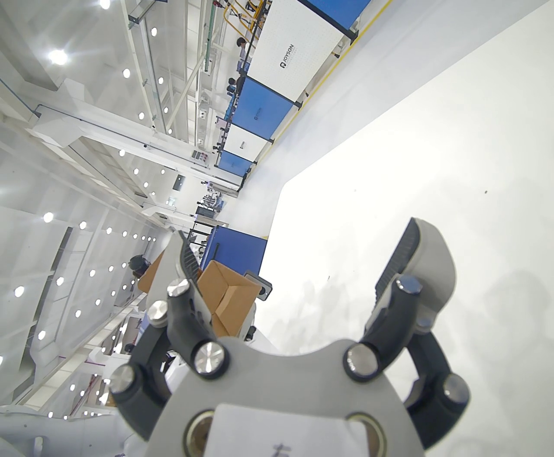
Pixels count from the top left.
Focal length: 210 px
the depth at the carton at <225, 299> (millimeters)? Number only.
286
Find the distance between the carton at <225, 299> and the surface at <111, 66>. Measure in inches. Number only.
208.0
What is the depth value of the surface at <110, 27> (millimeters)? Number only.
3062
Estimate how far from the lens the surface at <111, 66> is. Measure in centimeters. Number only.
347.7
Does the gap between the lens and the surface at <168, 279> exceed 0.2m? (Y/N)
N.
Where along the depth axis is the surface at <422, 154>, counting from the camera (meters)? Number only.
0.353
